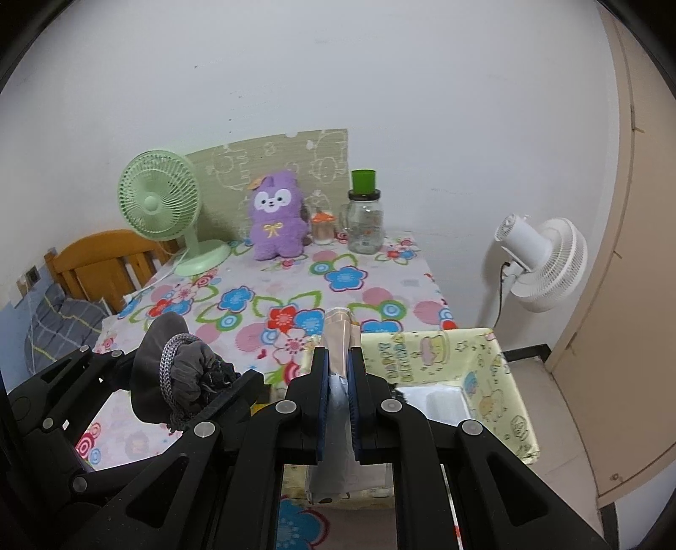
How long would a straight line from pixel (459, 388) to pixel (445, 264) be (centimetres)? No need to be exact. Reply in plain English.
The distance separating pixel (459, 388) and pixel (445, 264) is roughly 57 centimetres.
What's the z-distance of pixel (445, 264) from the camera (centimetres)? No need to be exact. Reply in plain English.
Seen from the camera, pixel (445, 264) lies at a depth of 77 centimetres.
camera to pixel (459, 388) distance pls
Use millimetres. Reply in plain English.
Along the camera's viewing axis, pixel (459, 388) is 279 millimetres out.
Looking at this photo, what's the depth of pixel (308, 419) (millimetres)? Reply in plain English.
The distance between the lens and pixel (308, 419) is 75 millimetres.
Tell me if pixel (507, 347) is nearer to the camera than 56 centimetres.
No
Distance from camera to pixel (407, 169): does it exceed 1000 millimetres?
No
